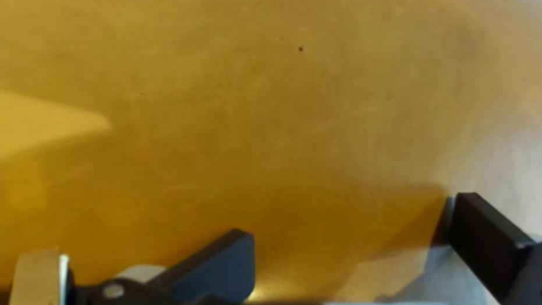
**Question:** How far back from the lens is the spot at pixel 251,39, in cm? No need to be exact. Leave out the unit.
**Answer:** 13

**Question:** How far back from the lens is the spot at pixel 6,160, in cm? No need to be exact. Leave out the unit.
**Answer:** 11

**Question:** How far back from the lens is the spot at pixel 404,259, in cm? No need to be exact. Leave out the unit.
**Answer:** 15

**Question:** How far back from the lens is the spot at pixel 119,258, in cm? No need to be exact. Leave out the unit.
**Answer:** 12

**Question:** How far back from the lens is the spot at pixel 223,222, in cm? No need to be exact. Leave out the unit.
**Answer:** 13

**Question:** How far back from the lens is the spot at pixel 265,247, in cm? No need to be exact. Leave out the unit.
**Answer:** 13

